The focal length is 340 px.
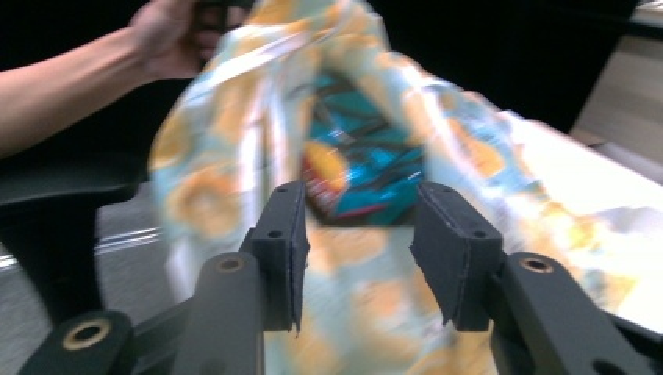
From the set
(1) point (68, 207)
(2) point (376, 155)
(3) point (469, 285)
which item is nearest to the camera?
(3) point (469, 285)

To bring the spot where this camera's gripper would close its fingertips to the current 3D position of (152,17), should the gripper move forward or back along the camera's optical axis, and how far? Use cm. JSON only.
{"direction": "forward", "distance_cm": 19.2}

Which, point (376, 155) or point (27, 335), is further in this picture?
point (27, 335)

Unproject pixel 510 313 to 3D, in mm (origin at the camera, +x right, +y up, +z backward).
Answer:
(37, -26, -69)

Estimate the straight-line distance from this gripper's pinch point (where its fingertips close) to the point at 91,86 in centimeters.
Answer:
35.7

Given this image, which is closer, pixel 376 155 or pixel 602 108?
pixel 376 155

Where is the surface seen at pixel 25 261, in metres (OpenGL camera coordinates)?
(-0.344, -0.084, -0.380)

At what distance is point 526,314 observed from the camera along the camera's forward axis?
0.199 ft

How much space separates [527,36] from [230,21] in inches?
53.31

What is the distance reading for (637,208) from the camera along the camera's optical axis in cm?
33.5

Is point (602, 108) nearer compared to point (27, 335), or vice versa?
point (27, 335)

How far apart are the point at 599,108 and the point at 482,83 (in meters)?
0.49

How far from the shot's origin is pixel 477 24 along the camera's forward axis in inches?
53.55

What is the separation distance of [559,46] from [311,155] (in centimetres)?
135.9

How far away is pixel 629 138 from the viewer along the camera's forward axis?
4.471 ft

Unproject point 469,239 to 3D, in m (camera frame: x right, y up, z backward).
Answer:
(0.030, -0.012, -0.074)

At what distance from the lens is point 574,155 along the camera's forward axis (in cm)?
48.6

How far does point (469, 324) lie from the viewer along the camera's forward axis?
0.08 metres

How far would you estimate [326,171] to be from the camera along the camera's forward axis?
206mm

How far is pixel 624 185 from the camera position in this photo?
42.6 cm

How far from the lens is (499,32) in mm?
1388

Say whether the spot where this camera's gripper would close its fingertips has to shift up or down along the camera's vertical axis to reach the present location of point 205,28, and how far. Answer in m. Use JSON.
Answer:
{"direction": "up", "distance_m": 0.156}

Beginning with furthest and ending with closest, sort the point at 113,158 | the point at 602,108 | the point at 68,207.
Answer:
the point at 602,108 > the point at 113,158 > the point at 68,207

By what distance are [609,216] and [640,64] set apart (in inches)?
54.38

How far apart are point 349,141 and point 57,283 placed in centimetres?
41.5

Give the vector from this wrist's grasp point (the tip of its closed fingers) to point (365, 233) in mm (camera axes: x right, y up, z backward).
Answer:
(10, -20, -80)

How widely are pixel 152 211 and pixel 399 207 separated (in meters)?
1.50
